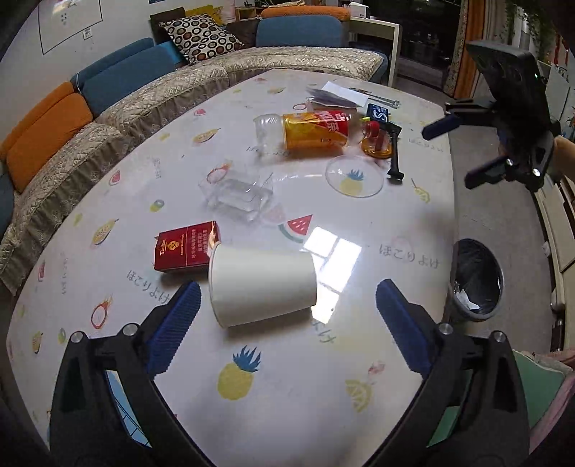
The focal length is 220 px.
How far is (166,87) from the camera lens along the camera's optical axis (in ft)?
2.878

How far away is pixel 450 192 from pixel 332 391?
341 mm

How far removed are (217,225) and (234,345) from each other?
13.7 centimetres

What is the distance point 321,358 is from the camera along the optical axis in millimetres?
179

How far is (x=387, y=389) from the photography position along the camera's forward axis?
152mm

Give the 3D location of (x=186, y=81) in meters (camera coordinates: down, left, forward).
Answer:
(-0.791, 0.564, 0.933)

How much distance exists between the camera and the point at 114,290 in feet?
0.723

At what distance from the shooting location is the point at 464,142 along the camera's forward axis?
1206 mm

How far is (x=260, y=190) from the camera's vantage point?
31.0cm

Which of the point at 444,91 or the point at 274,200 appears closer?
the point at 274,200

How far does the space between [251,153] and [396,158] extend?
24.8 centimetres

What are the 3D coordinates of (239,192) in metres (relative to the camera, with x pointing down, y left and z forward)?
(-0.047, 0.071, 0.310)

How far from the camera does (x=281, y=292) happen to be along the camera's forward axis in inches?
6.86

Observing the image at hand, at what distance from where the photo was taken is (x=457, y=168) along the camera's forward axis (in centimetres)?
100.1

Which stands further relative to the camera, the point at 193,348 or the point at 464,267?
the point at 464,267

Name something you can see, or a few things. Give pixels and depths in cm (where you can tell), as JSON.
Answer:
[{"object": "white paper cup", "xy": [262, 286], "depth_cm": 17.1}, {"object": "clear round lid", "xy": [354, 178]}, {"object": "red cigarette pack", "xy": [186, 246], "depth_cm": 22.6}, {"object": "sofa", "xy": [143, 101], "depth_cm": 79.9}, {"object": "fruit-print table", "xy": [288, 377], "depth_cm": 16.9}, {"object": "clear plastic box", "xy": [235, 196]}]

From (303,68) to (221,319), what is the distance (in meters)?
1.150

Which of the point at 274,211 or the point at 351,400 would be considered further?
the point at 274,211
